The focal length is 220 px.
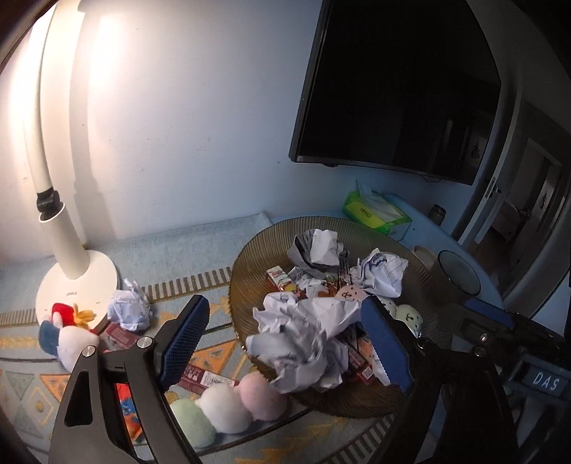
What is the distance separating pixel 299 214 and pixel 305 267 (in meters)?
0.205

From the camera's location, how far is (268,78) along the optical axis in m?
0.247

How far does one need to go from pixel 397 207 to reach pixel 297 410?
1.456ft

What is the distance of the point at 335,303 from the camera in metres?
0.181

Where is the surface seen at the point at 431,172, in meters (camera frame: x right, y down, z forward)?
(0.341, -0.152, 0.405)

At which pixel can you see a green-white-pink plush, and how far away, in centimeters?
(221, 410), 13.2 centimeters

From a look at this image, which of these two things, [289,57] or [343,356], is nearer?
[343,356]

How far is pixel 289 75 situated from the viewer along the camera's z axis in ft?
0.838

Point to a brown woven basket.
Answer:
[250,271]

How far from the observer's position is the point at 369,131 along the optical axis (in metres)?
0.255

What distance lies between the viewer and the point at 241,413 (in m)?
0.137

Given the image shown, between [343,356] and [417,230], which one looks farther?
[417,230]

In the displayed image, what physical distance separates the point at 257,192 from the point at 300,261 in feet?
0.550

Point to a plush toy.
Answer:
(68,339)

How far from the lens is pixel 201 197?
32.2 cm

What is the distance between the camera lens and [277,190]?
385 mm

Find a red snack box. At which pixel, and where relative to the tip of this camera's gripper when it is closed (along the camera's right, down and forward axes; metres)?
(203,378), offset (-0.074, 0.097, 0.036)

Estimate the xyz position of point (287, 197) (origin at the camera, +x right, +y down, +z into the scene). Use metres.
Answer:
(0.008, -0.077, 0.406)

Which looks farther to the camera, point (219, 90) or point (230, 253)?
point (230, 253)

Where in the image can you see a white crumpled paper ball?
[303, 343]

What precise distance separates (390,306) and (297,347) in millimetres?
127

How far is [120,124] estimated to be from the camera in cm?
19.2
